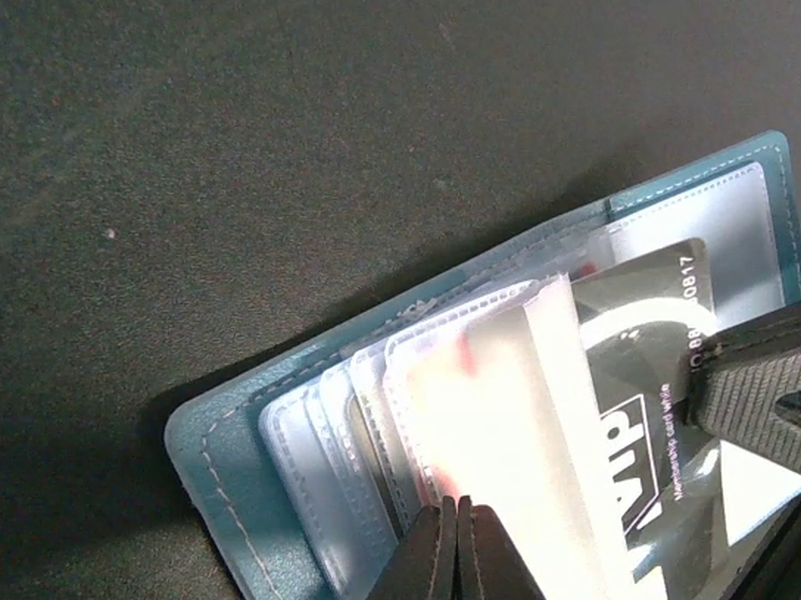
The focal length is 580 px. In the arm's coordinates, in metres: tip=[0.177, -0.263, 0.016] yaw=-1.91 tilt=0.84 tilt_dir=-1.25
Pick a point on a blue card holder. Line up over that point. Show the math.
Blue card holder: pixel (217, 447)
Where the gripper would land: (410, 518)
Error right in the picture: about -0.036 m
Error up in the picture: about 0.017 m
Picture right, in the arm's axes = (cos(yaw), sin(yaw)) = (cos(-1.91), sin(-1.91)) = (-0.333, -0.943)
Picture up, in the arm's axes = (-sin(yaw), cos(yaw)) = (0.943, -0.333)
Move = error right * picture right + error up * picture up = -0.036 * (-0.333, -0.943) + 0.017 * (0.943, -0.333) = (0.028, 0.028) m
New position = tip + move = (0.177, -0.263) + (0.028, 0.028) = (0.205, -0.235) m
Length of the move = sqrt(0.028^2 + 0.028^2) = 0.040 m
Lined up already (within 0.02 m)? 0.040 >= 0.02, so no
